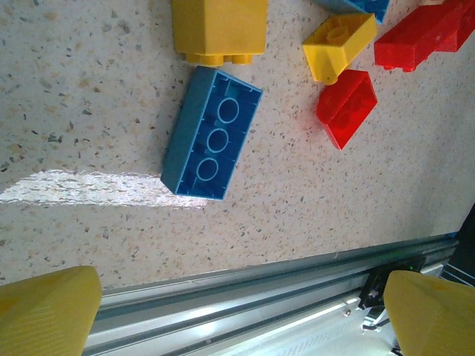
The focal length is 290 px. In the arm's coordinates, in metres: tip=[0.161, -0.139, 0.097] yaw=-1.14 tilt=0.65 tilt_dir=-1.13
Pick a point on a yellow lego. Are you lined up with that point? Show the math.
Yellow lego: at (219, 26)
Going straight down, the gripper lands at: (144, 181)
Gap right in the image ≈ 0.031 m
Gap up in the image ≈ 0.075 m
Image right, in the arm's axes = (cos(yaw), sin(yaw)) = (cos(-1.14), sin(-1.14)) = (0.418, -0.909)
Image up, in the arm's axes = (-sin(yaw), cos(yaw)) = (0.909, 0.418)
Move = gap right * image right + gap up * image up = 0.031 * (0.418, -0.909) + 0.075 * (0.909, 0.418) = (0.081, 0.003) m
Goal = tip + move = (0.161, -0.139) + (0.081, 0.003) = (0.242, -0.136) m
Length of the move = sqrt(0.081^2 + 0.003^2) = 0.081 m
Lined up (within 0.02 m)? 0.081 >= 0.02, so no
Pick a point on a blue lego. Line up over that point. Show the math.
Blue lego: at (212, 133)
Going straight down, the gripper lands at: (144, 181)
Gap right in the image ≈ 0.035 m
Gap up in the image ≈ 0.025 m
Image right, in the arm's axes = (cos(yaw), sin(yaw)) = (cos(-1.14), sin(-1.14)) = (0.418, -0.909)
Image up, in the arm's axes = (-sin(yaw), cos(yaw)) = (0.909, 0.418)
Move = gap right * image right + gap up * image up = 0.035 * (0.418, -0.909) + 0.025 * (0.909, 0.418) = (0.037, -0.021) m
Goal = tip + move = (0.161, -0.139) + (0.037, -0.021) = (0.198, -0.160) m
Length of the move = sqrt(0.037^2 + (-0.021)^2) = 0.043 m
Already lined up (within 0.02 m)? 0.043 >= 0.02, so no
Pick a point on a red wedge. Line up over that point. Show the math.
Red wedge: at (347, 107)
Going straight down, the gripper lands at: (144, 181)
Gap right in the image ≈ 0.141 m
Gap up in the image ≈ 0.025 m
Image right, in the arm's axes = (cos(yaw), sin(yaw)) = (cos(-1.14), sin(-1.14)) = (0.418, -0.909)
Image up, in the arm's axes = (-sin(yaw), cos(yaw)) = (0.909, 0.418)
Move = gap right * image right + gap up * image up = 0.141 * (0.418, -0.909) + 0.025 * (0.909, 0.418) = (0.082, -0.118) m
Goal = tip + move = (0.161, -0.139) + (0.082, -0.118) = (0.243, -0.257) m
Length of the move = sqrt(0.082^2 + (-0.118)^2) = 0.144 m
Already lined up (within 0.02 m)? 0.144 >= 0.02, so no
